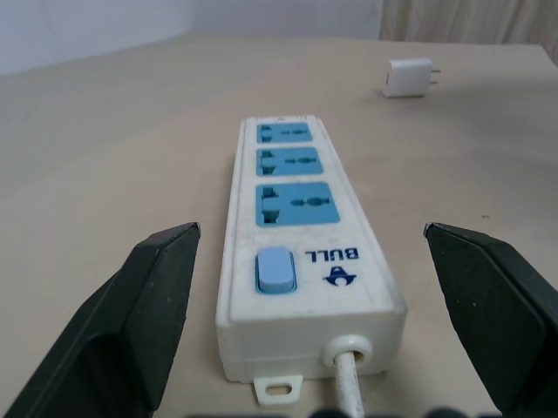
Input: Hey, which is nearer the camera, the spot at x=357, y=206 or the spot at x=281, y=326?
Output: The spot at x=281, y=326, by the look of it.
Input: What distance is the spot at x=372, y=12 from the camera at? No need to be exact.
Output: I'd estimate 113cm.
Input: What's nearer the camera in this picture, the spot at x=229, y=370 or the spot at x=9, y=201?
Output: The spot at x=229, y=370 is in front.
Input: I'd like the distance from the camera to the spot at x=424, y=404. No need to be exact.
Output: Estimated at 10cm.
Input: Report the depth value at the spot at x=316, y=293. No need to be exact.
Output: 10cm or so.
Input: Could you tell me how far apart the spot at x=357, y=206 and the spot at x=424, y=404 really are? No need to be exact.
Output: roughly 7cm
